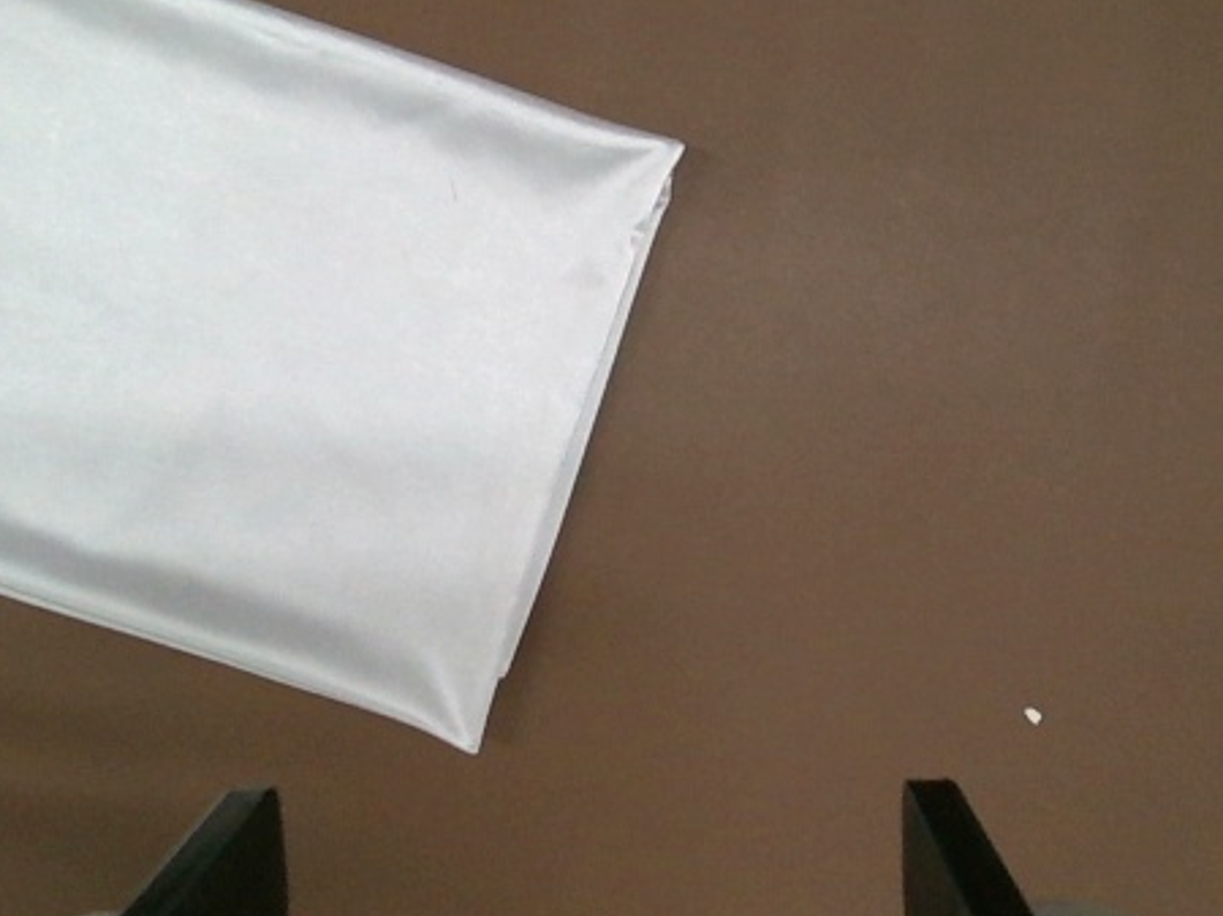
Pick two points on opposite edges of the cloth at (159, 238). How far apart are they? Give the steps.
Real size ≈ 34.5 cm
Endpoints: (38, 604), (239, 0)
Size in the image = √((239 - 38)² + (604 - 0)²) = 637 px
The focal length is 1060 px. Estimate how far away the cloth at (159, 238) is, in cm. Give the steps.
Depth = focal length × real size / size in the image = 1060 × 34.5 / 637 = 57.4 cm
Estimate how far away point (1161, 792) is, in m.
0.601
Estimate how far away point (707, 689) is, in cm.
59.0
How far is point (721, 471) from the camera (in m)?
0.586
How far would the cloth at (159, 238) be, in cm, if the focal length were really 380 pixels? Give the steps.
Depth = focal length × real size / size in the image = 380 × 34.5 / 637 = 20.6 cm
